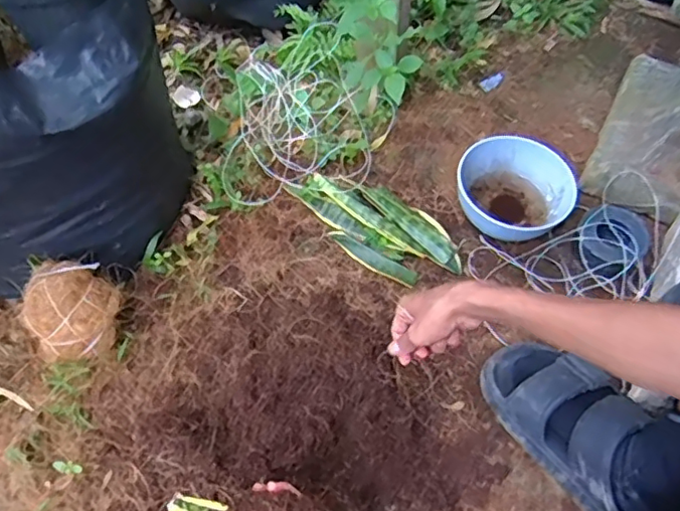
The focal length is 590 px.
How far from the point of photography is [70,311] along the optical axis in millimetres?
634

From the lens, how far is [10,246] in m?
0.636

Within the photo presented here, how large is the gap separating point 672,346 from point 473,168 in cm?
45.5

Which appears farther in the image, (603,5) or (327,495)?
(603,5)

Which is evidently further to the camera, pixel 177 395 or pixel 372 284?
pixel 372 284

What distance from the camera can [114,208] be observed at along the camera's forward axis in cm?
67.1

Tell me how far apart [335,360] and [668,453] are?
322 mm

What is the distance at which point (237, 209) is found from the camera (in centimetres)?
80.1

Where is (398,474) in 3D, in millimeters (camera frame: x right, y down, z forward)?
(62, 230, 618)

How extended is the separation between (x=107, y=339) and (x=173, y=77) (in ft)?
1.615

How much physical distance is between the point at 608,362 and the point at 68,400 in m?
0.551

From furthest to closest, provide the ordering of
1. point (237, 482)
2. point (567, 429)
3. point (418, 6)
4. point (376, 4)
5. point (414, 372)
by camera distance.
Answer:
point (418, 6)
point (376, 4)
point (414, 372)
point (567, 429)
point (237, 482)

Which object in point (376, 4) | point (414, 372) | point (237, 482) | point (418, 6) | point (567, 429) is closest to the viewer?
point (237, 482)

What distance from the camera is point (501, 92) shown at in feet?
3.132

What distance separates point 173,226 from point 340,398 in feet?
1.129

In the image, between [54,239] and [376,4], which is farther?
[376,4]

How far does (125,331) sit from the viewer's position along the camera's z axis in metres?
0.710

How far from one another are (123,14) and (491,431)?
1.909 ft

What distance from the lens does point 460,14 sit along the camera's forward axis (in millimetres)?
1026

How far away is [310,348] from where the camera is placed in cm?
65.4

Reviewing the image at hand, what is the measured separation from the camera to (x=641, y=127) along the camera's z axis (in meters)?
0.849

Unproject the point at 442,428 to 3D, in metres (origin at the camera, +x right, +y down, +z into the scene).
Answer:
(0.113, 0.190, 0.650)

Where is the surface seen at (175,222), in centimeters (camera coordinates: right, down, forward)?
(-22.4, -4.5, 80.2)
